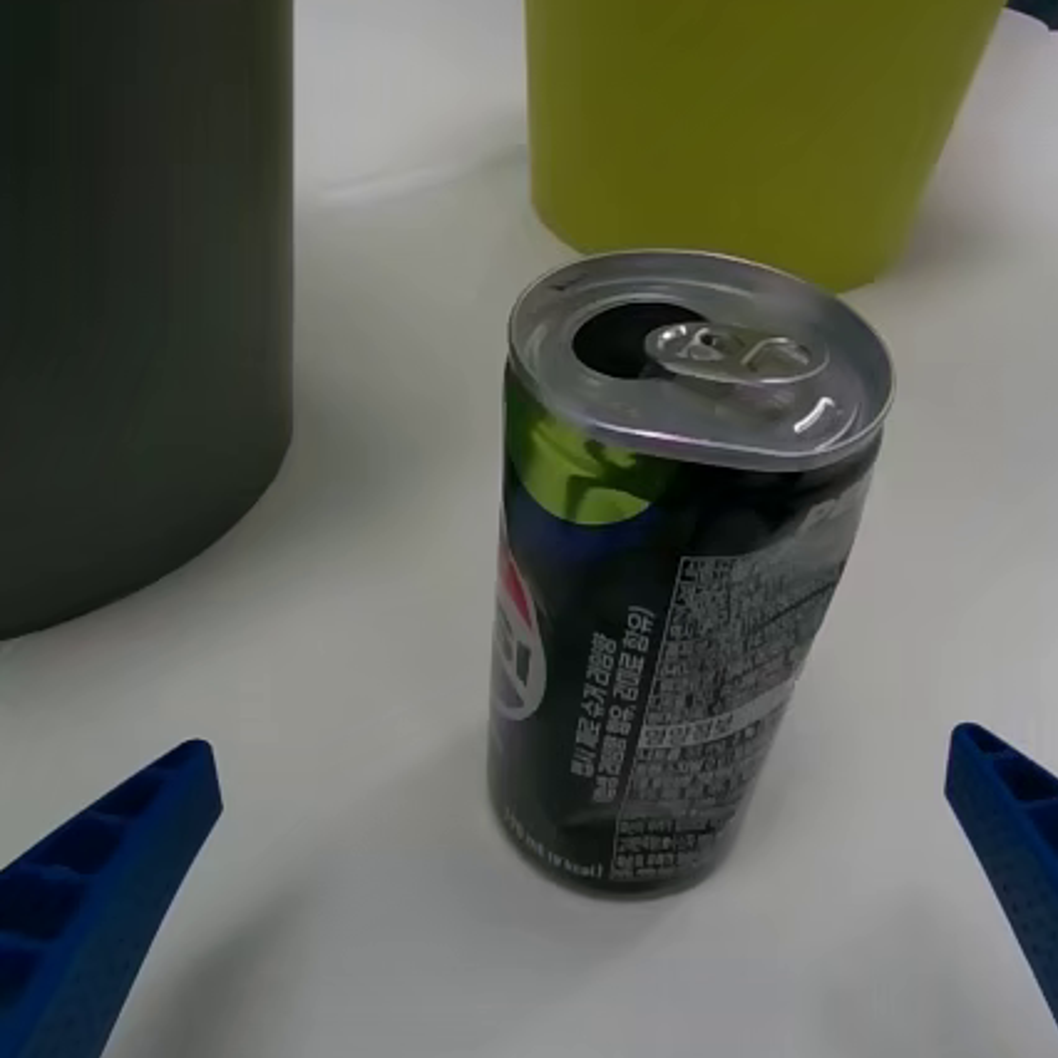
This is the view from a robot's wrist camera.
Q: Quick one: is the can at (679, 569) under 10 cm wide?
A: Yes.
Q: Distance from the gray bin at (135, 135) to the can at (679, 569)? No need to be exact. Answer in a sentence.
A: The 3D distance between the can at (679, 569) and the gray bin at (135, 135) comes to 12 cm.
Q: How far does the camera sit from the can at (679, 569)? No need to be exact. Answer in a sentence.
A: The can at (679, 569) is at a depth of 12 cm.
